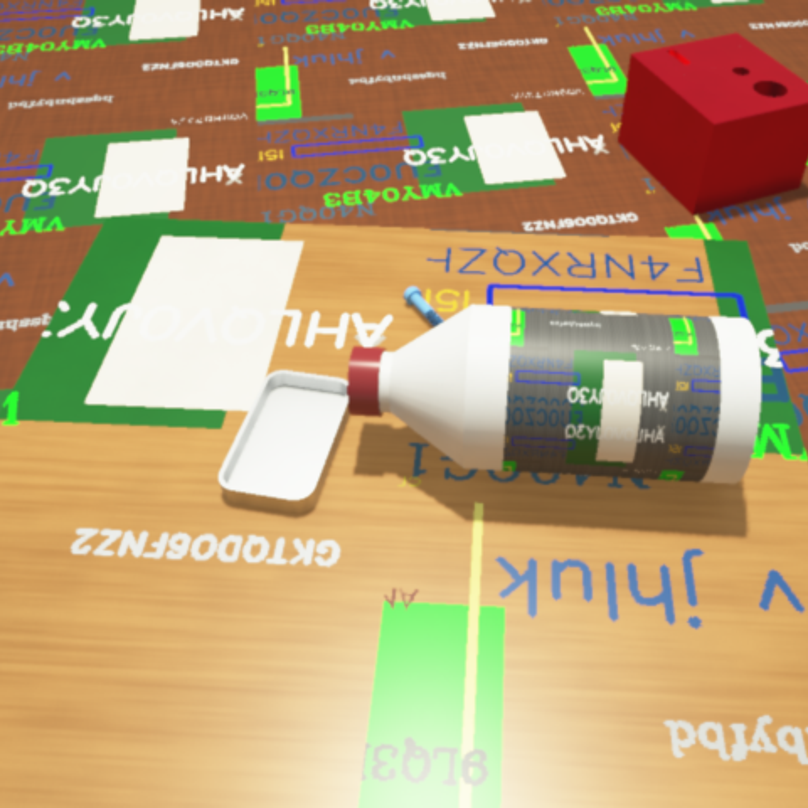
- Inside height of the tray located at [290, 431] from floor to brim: 0.3 inches
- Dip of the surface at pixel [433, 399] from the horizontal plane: 64°
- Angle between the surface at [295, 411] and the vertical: 90°
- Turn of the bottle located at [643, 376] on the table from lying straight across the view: 6°
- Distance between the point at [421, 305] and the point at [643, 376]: 6.0 inches
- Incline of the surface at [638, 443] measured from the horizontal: 77°
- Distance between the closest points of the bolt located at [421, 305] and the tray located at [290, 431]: 2.3 inches
